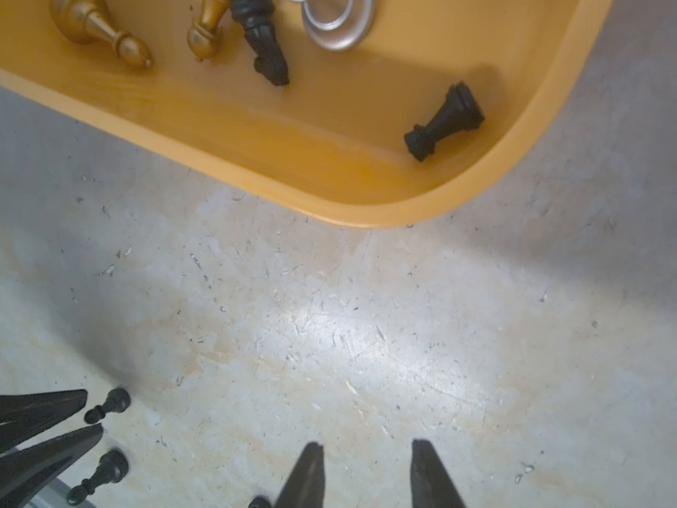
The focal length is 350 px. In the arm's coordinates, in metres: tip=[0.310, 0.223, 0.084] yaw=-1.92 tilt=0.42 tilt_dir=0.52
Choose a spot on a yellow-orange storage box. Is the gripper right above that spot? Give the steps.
Yellow-orange storage box: pixel (362, 207)
Spot straight below the gripper: (422, 329)
Gap right in the image ≈ -0.004 m
Gap up in the image ≈ 0.058 m
Image right, in the arm's axes = (cos(yaw), sin(yaw)) = (cos(-1.92), sin(-1.92)) = (-0.342, -0.940)
Image up, in the arm's axes = (-sin(yaw), cos(yaw)) = (0.940, -0.342)
Move = gap right · image right + gap up · image up = -0.004 · (-0.342, -0.940) + 0.058 · (0.940, -0.342) = (0.056, -0.016) m
New position = tip + move = (0.310, 0.223) + (0.056, -0.016) = (0.366, 0.207) m
Length of the move = √(0.056² + (-0.016)²) = 0.058 m
Lined up (within 0.02 m)? 0.058 ≥ 0.02, so no
